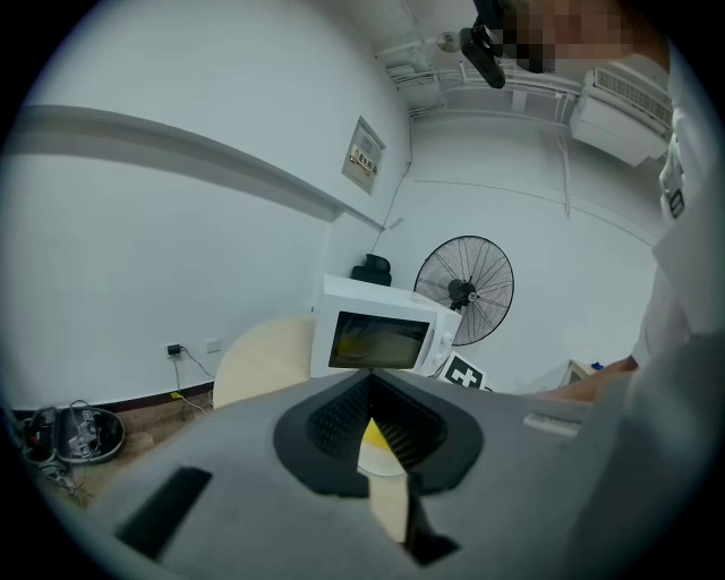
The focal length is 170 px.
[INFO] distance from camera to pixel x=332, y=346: 42.0 centimetres
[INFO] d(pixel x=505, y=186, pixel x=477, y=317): 132.8 centimetres
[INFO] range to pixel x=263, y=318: 111.4 centimetres
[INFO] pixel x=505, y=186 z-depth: 123.7 centimetres
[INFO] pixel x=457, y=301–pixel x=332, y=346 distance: 103.0 centimetres
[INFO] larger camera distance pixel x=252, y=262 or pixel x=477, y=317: Pixel x=477, y=317
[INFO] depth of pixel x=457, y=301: 114.1 centimetres
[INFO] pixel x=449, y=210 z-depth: 154.2 centimetres
